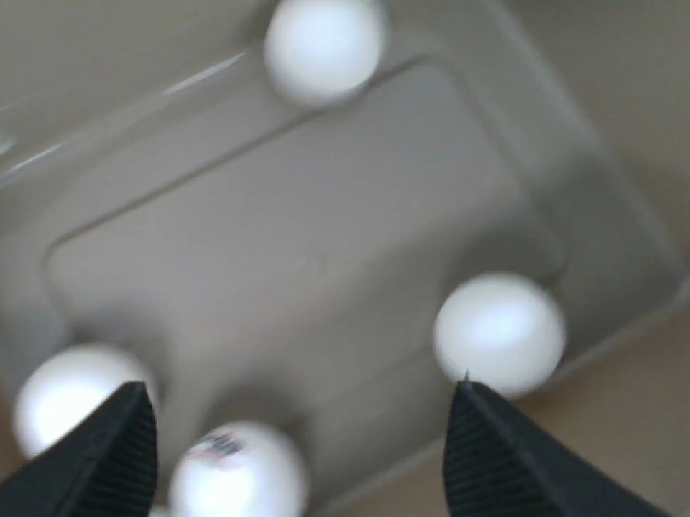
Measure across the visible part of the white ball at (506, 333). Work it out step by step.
Actual size ≈ 4.0 cm
Edge pixels: (439, 312), (563, 352)
Size in the image = √((563 - 439)² + (352 - 312)²) = 130 px
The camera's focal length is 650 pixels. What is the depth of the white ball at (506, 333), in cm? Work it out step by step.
Distance from the camera = focal length · actual size / size in the image = 650 · 4.0 / 130 = 20.0 cm
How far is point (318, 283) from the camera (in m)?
0.237
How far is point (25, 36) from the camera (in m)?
0.188
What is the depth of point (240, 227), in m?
0.238
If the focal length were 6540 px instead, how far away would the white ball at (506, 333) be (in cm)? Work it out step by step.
Distance from the camera = focal length · actual size / size in the image = 6540 · 4.0 / 130 = 201.2 cm
